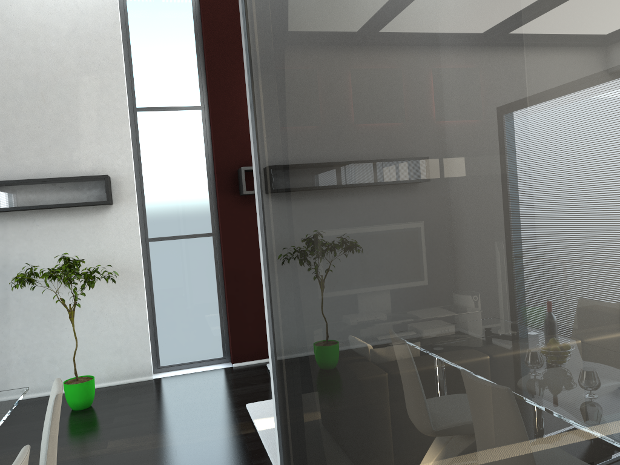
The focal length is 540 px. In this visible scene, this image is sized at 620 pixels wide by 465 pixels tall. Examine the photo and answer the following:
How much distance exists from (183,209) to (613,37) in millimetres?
6128

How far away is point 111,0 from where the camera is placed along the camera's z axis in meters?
5.85

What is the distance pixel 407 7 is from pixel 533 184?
349 mm

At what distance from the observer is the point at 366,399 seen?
1040 mm

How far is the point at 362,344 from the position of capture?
1.04 m

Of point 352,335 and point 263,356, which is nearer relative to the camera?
point 352,335

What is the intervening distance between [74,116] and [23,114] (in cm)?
49

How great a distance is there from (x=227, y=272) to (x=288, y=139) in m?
4.91

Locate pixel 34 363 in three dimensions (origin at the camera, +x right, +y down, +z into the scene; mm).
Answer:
(-2930, 1393, 5704)

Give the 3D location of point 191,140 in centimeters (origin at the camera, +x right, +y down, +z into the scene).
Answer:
(-139, -108, 631)

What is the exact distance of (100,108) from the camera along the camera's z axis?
584cm

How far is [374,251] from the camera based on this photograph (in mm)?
934

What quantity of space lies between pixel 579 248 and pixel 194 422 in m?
4.62

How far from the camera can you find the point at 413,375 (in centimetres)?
82

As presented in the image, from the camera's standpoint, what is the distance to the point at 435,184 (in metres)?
0.71

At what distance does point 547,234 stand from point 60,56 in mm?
6249

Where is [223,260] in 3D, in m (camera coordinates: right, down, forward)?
(-1.00, 0.32, 6.23)

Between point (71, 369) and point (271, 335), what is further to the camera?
point (71, 369)

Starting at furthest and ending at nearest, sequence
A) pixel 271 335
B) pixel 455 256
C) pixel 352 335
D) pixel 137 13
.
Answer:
pixel 137 13 → pixel 271 335 → pixel 352 335 → pixel 455 256

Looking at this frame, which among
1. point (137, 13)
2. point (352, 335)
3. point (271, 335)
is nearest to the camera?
point (352, 335)

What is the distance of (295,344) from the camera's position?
1.61 meters

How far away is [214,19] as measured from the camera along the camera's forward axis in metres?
6.14

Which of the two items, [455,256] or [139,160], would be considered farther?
[139,160]
